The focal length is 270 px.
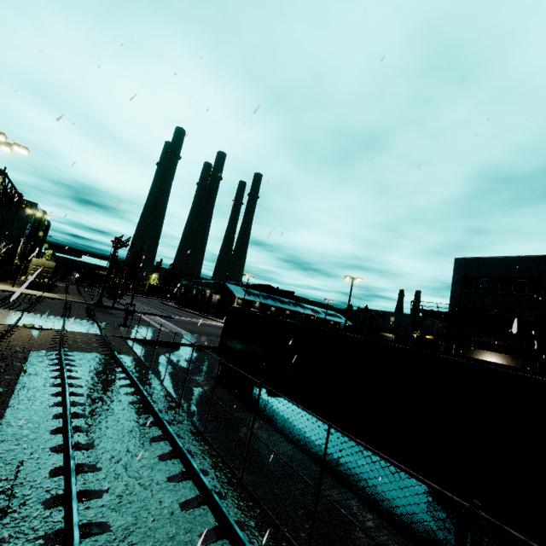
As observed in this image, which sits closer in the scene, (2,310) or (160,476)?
(160,476)

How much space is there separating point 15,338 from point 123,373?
20.8 feet

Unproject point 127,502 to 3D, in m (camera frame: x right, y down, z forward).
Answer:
(-2.45, 3.88, 4.61)

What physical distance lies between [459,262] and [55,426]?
38.8m

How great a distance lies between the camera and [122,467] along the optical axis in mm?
5430

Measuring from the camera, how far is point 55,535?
371cm

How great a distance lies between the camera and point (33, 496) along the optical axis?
432 cm

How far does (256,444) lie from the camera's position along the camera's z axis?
27.8 feet

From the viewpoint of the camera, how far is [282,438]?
931cm

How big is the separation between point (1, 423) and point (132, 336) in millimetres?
13434

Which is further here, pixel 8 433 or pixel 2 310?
pixel 2 310

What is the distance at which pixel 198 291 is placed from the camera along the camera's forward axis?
72.2 metres

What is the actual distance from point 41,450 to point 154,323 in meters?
26.7

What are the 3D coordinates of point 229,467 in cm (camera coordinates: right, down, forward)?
(-102, 453, 634)

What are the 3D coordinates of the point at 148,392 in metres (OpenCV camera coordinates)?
(-4.37, 4.19, 9.60)

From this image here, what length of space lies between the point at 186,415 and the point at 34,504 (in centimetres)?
461

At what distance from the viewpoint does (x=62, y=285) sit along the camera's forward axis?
197 ft

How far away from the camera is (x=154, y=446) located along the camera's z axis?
20.9 feet

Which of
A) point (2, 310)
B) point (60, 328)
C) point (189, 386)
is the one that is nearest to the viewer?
point (189, 386)

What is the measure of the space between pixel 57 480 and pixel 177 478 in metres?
2.02

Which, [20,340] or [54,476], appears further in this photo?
[20,340]

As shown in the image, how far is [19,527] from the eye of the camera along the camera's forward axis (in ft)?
12.5

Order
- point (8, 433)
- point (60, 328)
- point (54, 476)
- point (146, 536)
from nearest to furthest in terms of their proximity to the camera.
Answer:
point (146, 536) < point (54, 476) < point (8, 433) < point (60, 328)
